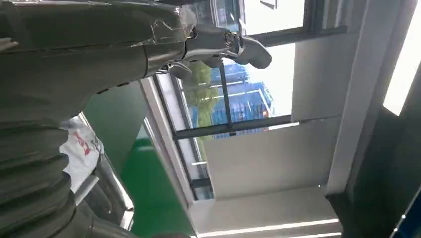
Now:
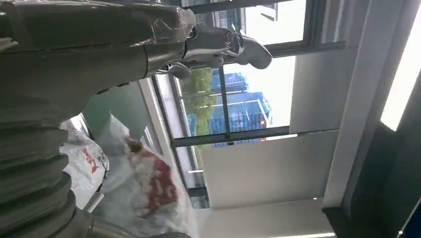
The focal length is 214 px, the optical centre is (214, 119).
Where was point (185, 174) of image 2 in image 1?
[188, 166]
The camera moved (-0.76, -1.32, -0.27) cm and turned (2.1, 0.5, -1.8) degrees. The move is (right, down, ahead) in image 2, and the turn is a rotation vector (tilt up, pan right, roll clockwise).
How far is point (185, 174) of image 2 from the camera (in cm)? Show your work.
Match in image 1: (188, 166)
Lens distortion: small
Without the rotation = (188, 166) rotated by (-2.1, -0.5, 1.8) degrees = (184, 173)
Parallax in x = 184 - 185 = -1 px, too small to triangulate
Depth ~ 381.1 cm
